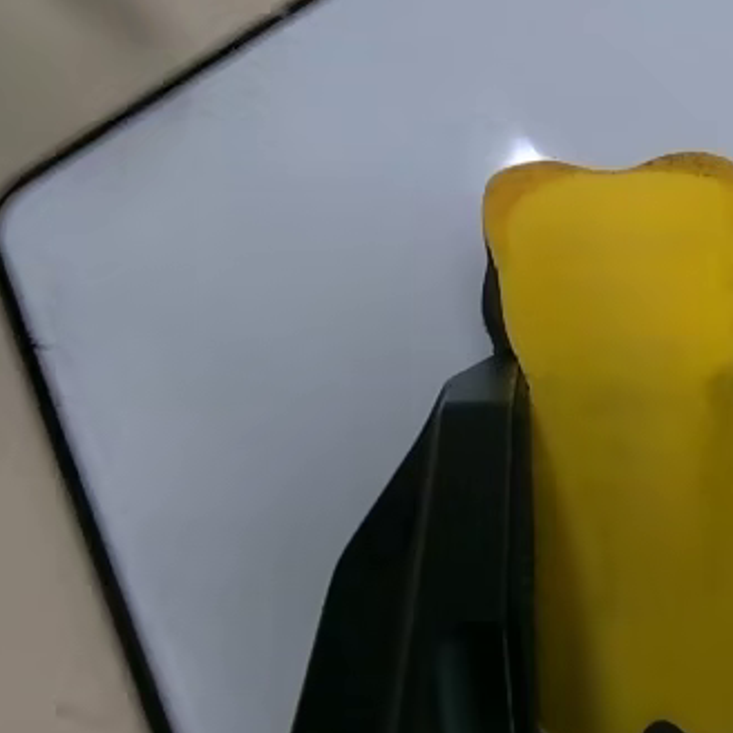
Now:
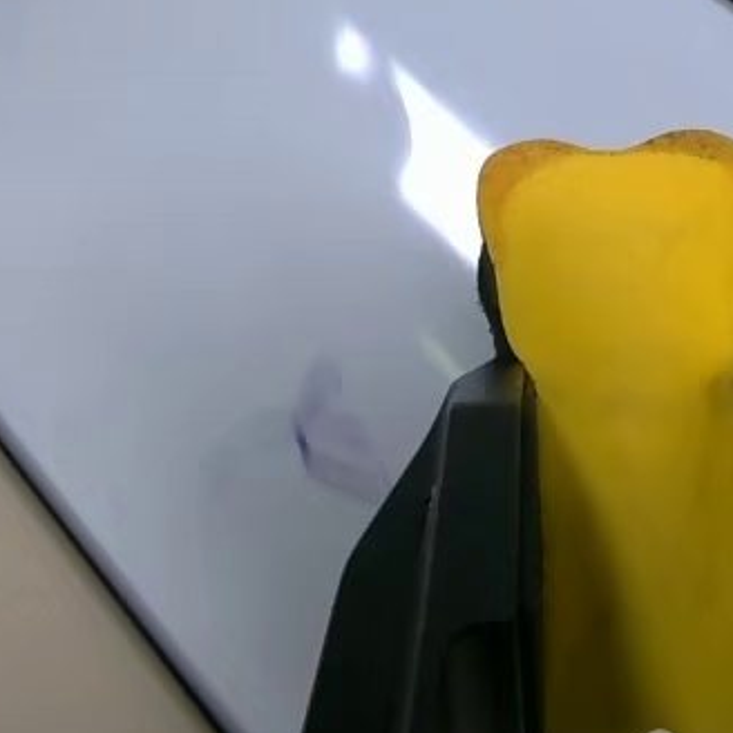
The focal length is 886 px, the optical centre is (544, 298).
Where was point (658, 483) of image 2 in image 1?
moved
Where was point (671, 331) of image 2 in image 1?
moved
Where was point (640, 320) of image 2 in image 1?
moved
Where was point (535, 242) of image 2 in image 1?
moved
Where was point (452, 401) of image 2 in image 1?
on the gripper
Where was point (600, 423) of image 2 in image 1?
moved
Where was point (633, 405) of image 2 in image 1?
moved
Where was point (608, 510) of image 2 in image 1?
moved
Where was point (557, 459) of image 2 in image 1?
moved
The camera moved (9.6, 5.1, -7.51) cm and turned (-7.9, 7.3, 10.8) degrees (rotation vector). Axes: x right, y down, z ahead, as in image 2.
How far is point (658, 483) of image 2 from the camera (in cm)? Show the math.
Match in image 1: it moved, so can't triangulate
Estimated depth ≈ 8.9 cm
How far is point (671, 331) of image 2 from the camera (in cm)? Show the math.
Match in image 1: it moved, so can't triangulate
Estimated depth ≈ 9.2 cm
